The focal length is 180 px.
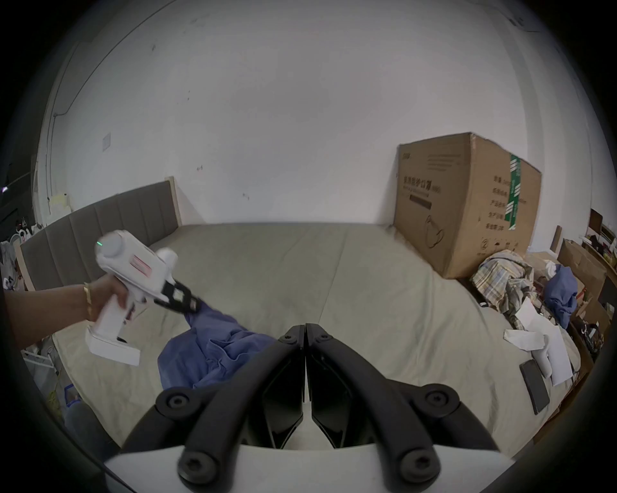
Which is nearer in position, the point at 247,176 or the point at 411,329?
the point at 411,329

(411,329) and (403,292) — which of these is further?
(403,292)

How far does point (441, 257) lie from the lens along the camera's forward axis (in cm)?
55.1

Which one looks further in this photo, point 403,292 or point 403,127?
point 403,127

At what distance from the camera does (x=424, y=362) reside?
263mm

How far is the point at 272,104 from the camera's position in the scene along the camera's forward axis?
2.743 feet

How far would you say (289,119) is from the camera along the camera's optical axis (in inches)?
34.34

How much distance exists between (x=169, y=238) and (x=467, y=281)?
1.516 m

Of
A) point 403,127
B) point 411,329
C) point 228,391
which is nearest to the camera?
point 228,391

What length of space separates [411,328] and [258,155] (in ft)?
3.621

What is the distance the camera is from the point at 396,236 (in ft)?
2.888

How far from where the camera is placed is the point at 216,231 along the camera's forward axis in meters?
0.988

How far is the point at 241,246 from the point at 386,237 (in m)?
0.698

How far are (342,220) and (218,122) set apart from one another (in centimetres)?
101.9

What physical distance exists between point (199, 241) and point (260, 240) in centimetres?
34.3

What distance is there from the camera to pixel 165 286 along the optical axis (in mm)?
244

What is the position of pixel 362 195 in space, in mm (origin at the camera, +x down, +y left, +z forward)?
(-305, -315, 1022)

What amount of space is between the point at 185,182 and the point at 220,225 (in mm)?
451

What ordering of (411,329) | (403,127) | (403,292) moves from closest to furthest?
1. (411,329)
2. (403,292)
3. (403,127)

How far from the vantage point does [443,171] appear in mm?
505

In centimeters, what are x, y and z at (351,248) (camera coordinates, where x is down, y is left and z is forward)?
(0.5, -17.7, 75.0)

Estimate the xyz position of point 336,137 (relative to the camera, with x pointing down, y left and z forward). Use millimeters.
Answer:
(-610, -155, 898)

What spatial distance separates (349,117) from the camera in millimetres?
838
